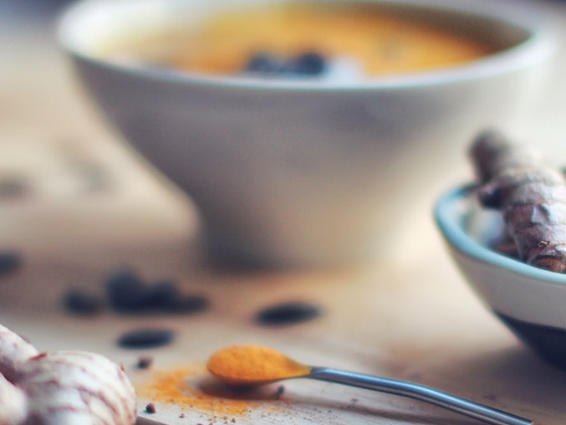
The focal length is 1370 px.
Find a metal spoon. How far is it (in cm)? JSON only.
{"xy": [293, 368], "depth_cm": 41.1}
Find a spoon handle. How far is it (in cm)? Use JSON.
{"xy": [425, 397], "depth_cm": 39.8}
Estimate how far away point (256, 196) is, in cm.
48.5
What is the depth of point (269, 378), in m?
0.41
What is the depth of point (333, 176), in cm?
47.7
